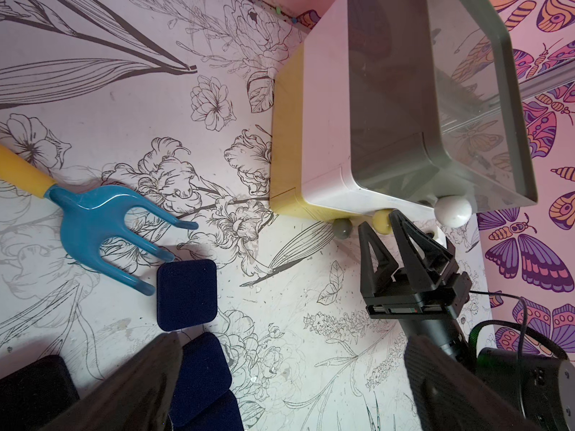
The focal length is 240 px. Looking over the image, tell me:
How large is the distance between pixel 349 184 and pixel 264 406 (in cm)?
25.9

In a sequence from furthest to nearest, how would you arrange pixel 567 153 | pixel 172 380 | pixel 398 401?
pixel 567 153 → pixel 398 401 → pixel 172 380

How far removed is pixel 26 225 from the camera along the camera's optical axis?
0.20 m

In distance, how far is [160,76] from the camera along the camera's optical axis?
0.27m

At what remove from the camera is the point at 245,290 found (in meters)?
0.29

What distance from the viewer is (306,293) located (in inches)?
13.21

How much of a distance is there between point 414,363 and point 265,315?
230 mm

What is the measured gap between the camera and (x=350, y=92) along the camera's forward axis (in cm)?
22.5

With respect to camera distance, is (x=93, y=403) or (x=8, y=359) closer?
(x=93, y=403)

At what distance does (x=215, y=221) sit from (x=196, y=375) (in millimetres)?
144

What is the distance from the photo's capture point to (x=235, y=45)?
32.9 cm

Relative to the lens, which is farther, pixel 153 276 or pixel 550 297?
pixel 550 297

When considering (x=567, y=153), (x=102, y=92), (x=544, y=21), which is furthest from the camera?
(x=567, y=153)

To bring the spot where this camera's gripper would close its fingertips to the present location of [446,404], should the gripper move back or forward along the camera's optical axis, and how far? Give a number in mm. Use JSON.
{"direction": "back", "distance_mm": 17}

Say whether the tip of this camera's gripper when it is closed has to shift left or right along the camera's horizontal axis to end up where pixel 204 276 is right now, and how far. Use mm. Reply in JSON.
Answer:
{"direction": "left", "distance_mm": 87}

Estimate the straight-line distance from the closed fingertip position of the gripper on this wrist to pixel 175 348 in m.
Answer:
0.04

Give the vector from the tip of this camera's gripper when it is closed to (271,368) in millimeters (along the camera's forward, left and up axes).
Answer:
(200, 22, -124)

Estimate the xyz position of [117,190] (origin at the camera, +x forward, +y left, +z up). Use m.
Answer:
(0.230, 0.158, 0.022)

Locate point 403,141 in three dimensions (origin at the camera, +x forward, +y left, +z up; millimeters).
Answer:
(176, -86, 51)

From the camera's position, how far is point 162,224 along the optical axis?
0.837 ft

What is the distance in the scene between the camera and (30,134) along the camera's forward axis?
0.693ft

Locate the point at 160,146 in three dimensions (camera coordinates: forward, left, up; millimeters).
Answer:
(264, 136, 70)

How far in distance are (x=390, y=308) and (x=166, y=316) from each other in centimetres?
22.7

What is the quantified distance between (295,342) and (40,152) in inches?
12.65

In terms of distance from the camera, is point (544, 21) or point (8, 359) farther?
point (544, 21)

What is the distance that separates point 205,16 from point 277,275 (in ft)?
1.07

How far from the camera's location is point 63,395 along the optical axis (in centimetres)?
19.3
